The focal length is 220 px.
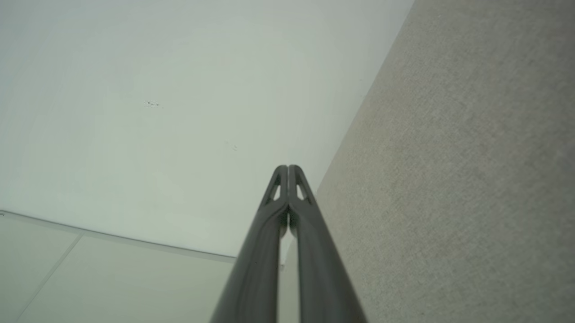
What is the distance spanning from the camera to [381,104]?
325mm

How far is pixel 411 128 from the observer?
23.9 cm

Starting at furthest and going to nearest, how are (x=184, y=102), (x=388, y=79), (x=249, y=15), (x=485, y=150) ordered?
(x=184, y=102) > (x=249, y=15) > (x=388, y=79) > (x=485, y=150)

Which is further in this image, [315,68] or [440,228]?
[315,68]

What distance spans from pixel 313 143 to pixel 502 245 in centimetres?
56.5

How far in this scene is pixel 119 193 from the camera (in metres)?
0.866

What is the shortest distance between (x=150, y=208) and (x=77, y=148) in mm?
342

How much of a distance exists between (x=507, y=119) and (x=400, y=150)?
0.107 metres

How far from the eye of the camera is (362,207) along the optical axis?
0.982 ft

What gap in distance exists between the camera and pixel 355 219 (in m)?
0.312

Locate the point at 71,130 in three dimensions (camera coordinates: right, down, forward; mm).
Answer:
(-705, -92, 691)

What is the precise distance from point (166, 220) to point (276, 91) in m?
0.769

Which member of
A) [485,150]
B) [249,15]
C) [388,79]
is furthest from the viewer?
[249,15]

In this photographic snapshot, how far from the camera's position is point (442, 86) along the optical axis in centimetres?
20.9

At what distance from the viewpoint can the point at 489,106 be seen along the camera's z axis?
0.520ft

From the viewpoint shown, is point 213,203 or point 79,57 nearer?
point 79,57

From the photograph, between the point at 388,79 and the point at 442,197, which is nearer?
the point at 442,197

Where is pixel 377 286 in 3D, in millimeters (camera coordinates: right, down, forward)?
(98, 139, 234)

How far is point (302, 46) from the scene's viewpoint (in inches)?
20.62

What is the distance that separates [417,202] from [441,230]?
0.035 meters

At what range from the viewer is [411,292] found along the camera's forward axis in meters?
0.190

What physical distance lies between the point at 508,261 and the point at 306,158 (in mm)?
600

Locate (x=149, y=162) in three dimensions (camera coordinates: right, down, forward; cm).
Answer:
(-48.5, 1.4, 76.9)
